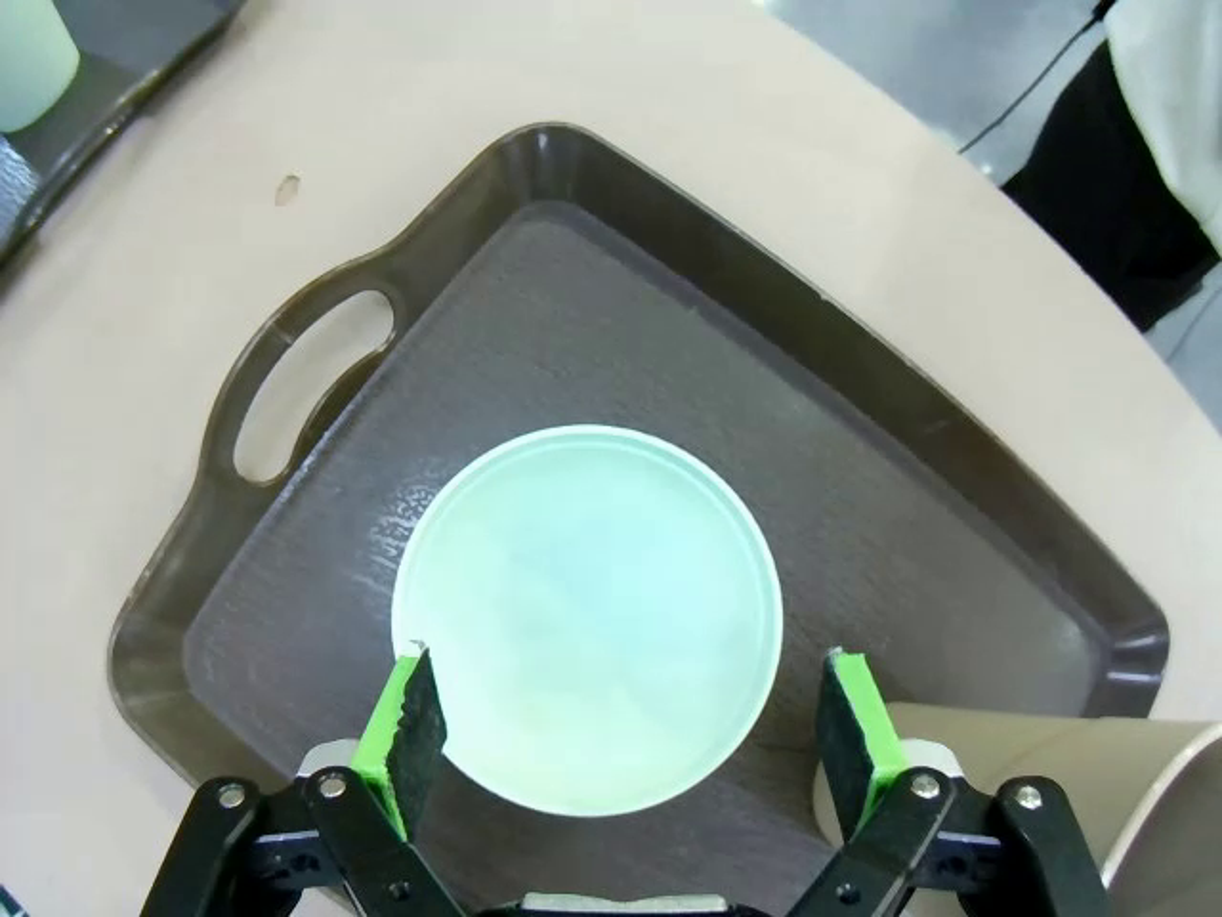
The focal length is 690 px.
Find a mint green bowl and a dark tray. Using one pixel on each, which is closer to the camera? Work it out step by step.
Mint green bowl: pixel (587, 583), depth ~ 20.1 cm
Dark tray: pixel (566, 291), depth ~ 26.2 cm
Comparison: 20.1 < 26.2
Closer to the camera: mint green bowl
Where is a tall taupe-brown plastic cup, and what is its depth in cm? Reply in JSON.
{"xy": [1138, 778], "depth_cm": 10.0}
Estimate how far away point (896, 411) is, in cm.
26.5
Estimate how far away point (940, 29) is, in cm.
129.6
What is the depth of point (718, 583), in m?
0.20
